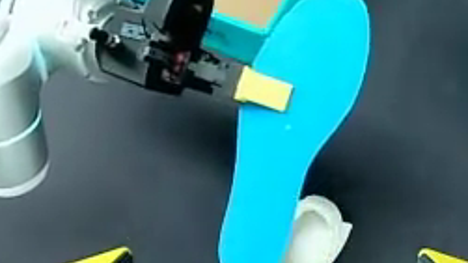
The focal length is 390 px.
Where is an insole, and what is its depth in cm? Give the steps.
Pixel: (316, 51)
Edge pixels: (241, 112), (319, 147)
Span in pixels = sqrt((319 - 241)^2 + (147 - 112)^2) = 85 px
Physical span: about 6.8 cm
Distance = focal length * physical span / span in pixels = 390 * 6.8 / 85 = 31.2 cm
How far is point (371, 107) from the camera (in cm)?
60.3
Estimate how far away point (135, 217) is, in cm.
60.7
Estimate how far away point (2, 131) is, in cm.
30.2
